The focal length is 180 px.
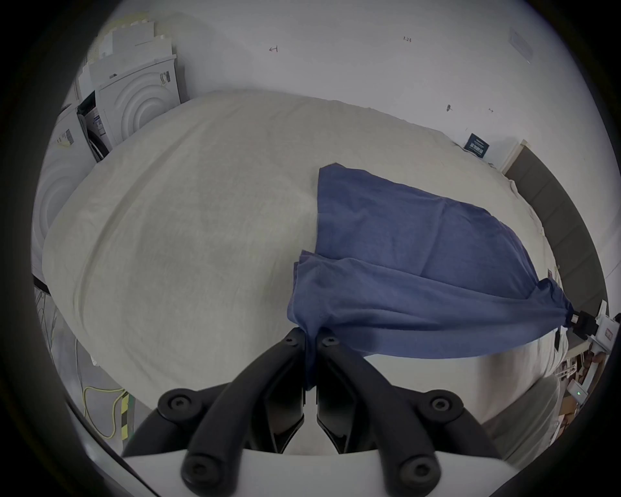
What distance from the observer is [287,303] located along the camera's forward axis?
19.8cm

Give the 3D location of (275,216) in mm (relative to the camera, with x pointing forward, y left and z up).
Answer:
(256, 52, 46)

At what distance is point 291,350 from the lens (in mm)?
82

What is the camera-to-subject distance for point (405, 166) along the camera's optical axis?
0.39 meters

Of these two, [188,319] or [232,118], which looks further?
[232,118]

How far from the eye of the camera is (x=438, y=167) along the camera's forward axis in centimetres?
43.4

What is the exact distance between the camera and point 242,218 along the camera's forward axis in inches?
9.76

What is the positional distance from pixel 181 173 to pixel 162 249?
176mm

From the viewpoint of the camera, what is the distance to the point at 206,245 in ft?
0.72

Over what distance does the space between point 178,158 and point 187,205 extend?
0.581 feet

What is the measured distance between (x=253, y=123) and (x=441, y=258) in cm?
54.8

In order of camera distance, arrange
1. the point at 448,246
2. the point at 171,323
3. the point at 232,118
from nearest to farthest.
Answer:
the point at 171,323 < the point at 448,246 < the point at 232,118

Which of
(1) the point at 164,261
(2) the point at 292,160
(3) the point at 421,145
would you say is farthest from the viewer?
(3) the point at 421,145

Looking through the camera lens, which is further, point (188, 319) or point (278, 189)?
point (278, 189)

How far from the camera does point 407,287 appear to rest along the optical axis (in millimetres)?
196

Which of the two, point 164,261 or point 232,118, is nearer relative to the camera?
point 164,261

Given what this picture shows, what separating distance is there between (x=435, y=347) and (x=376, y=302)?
93mm

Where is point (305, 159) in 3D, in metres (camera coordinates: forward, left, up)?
(0.338, 0.011, 0.179)

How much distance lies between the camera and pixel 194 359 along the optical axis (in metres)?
0.15

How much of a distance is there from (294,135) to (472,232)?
465 mm

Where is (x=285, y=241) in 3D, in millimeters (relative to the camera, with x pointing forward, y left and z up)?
(238, 34, 10)

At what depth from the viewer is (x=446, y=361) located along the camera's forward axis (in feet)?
0.57

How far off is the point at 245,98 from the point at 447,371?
1071 mm
